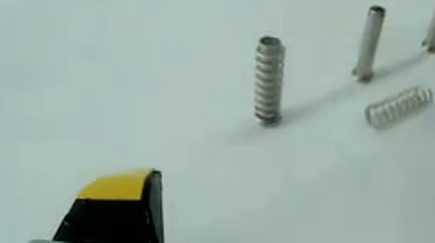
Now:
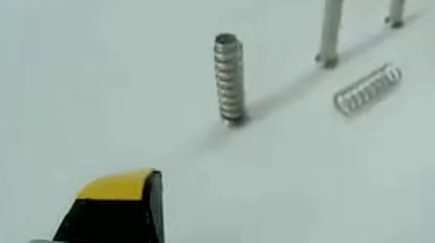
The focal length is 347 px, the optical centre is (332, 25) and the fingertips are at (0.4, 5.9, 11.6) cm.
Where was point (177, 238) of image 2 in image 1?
[184, 237]
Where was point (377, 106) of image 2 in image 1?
[407, 123]
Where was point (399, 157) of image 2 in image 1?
[423, 172]
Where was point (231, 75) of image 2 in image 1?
[271, 76]
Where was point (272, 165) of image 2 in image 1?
[299, 167]
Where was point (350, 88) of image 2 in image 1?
[382, 103]
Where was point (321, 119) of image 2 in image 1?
[351, 130]
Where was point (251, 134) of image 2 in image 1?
[282, 138]
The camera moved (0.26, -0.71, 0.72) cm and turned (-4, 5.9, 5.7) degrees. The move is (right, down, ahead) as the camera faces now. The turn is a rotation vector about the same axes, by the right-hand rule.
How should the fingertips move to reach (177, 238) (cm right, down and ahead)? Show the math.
Same point in image 1: (184, 237)
Lens distortion: too large to triangulate
Depth ≈ 12.7 cm
Right of the camera ≈ -7.2 cm
Down from the camera ≈ 10.0 cm
From the fingertips = (right, down, depth) − fingertips = (-7.2, 10.0, 12.7) − (0.4, 5.9, 11.6) = (-7.6, 4.1, 1.1) cm
Is that point where the fingertips would close? no
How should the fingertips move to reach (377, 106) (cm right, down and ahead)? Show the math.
Same point in image 1: (407, 123)
Lens distortion: too large to triangulate
Depth ≈ 22.0 cm
Right of the camera ≈ 2.9 cm
Down from the camera ≈ 5.3 cm
From the fingertips = (right, down, depth) − fingertips = (2.9, 5.3, 22.0) − (0.4, 5.9, 11.6) = (2.5, -0.6, 10.4) cm
Is that point where the fingertips would close? no
